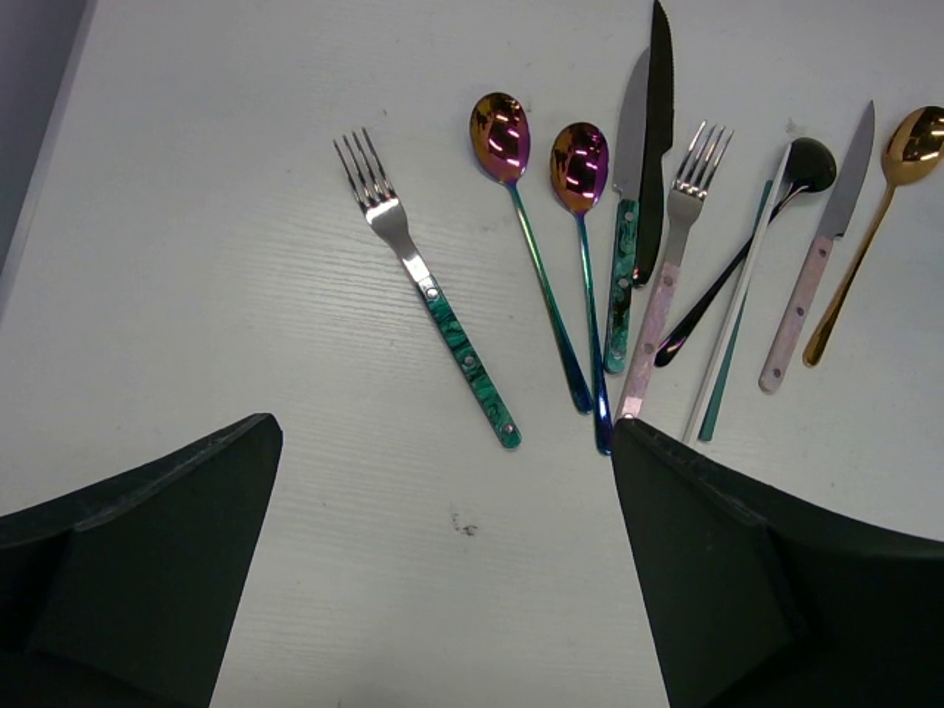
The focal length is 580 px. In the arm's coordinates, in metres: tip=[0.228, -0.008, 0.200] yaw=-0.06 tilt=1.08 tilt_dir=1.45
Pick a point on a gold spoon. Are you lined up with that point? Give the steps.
Gold spoon: pixel (915, 140)
Going straight down, the gripper lands at: (419, 454)
Gap right in the picture ≈ 0.332 m
Gap up in the picture ≈ 0.214 m
Picture right, in the arm's axes = (cos(yaw), sin(yaw)) = (cos(-0.06), sin(-0.06)) = (0.998, -0.060)
Picture up, in the arm's axes = (-sin(yaw), cos(yaw)) = (0.060, 0.998)
Move = gap right × picture right + gap up × picture up = 0.332 × (0.998, -0.060) + 0.214 × (0.060, 0.998) = (0.344, 0.194) m
Goal = tip + move = (0.228, -0.008) + (0.344, 0.194) = (0.572, 0.186) m
Distance to move = √(0.344² + 0.194²) = 0.395 m
Lined up (within 0.02 m)? 0.395 ≥ 0.02, so no
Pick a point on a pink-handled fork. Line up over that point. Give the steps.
Pink-handled fork: pixel (679, 221)
Going straight down, the gripper lands at: (419, 454)
Gap right in the picture ≈ 0.167 m
Gap up in the picture ≈ 0.152 m
Picture right, in the arm's axes = (cos(yaw), sin(yaw)) = (cos(-0.06), sin(-0.06)) = (0.998, -0.060)
Picture up, in the arm's axes = (-sin(yaw), cos(yaw)) = (0.060, 0.998)
Move = gap right × picture right + gap up × picture up = 0.167 × (0.998, -0.060) + 0.152 × (0.060, 0.998) = (0.176, 0.142) m
Goal = tip + move = (0.228, -0.008) + (0.176, 0.142) = (0.404, 0.134) m
Distance to move = √(0.176² + 0.142²) = 0.226 m
Lined up before the move (within 0.02 m)? 0.226 ≥ 0.02, so no
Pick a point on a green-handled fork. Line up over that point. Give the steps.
Green-handled fork: pixel (429, 295)
Going straight down, the gripper lands at: (419, 454)
Gap right in the picture ≈ 0.004 m
Gap up in the picture ≈ 0.093 m
Picture right, in the arm's axes = (cos(yaw), sin(yaw)) = (cos(-0.06), sin(-0.06)) = (0.998, -0.060)
Picture up, in the arm's axes = (-sin(yaw), cos(yaw)) = (0.060, 0.998)
Move = gap right × picture right + gap up × picture up = 0.004 × (0.998, -0.060) + 0.093 × (0.060, 0.998) = (0.010, 0.093) m
Goal = tip + move = (0.228, -0.008) + (0.010, 0.093) = (0.238, 0.085) m
Distance to move = √(0.010² + 0.093²) = 0.094 m
Lined up before the move (within 0.02 m)? 0.094 ≥ 0.02, so no
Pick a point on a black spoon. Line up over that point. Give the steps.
Black spoon: pixel (810, 161)
Going straight down, the gripper lands at: (419, 454)
Gap right in the picture ≈ 0.259 m
Gap up in the picture ≈ 0.198 m
Picture right, in the arm's axes = (cos(yaw), sin(yaw)) = (cos(-0.06), sin(-0.06)) = (0.998, -0.060)
Picture up, in the arm's axes = (-sin(yaw), cos(yaw)) = (0.060, 0.998)
Move = gap right × picture right + gap up × picture up = 0.259 × (0.998, -0.060) + 0.198 × (0.060, 0.998) = (0.270, 0.182) m
Goal = tip + move = (0.228, -0.008) + (0.270, 0.182) = (0.498, 0.174) m
Distance to move = √(0.270² + 0.182²) = 0.326 m
Lined up before the move (within 0.02 m)? 0.326 ≥ 0.02, so no
